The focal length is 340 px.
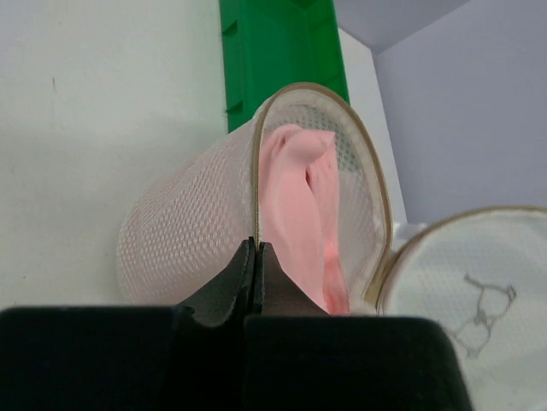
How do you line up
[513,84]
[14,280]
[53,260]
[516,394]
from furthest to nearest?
[513,84], [53,260], [14,280], [516,394]

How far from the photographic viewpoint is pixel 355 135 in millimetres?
220

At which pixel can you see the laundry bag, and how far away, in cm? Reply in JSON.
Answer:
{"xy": [179, 231], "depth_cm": 18.2}

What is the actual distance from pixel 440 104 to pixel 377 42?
23.3 cm

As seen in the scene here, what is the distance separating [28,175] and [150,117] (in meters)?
0.141

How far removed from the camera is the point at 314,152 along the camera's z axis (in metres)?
0.203

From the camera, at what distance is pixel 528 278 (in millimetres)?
211

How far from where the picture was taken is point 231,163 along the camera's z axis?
0.168 m

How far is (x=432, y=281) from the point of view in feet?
0.723

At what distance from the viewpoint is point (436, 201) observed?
0.802 meters

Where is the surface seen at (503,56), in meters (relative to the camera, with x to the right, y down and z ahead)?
(0.494, -0.321, 0.706)

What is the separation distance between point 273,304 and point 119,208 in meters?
0.300

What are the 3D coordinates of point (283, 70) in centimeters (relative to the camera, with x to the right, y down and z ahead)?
(1.9, -23.8, 58.0)

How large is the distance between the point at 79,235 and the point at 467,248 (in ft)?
1.041

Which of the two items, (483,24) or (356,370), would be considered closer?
(356,370)

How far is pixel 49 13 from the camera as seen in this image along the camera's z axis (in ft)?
1.073

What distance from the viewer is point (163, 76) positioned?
405mm

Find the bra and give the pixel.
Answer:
(299,214)

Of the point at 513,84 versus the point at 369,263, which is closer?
the point at 369,263
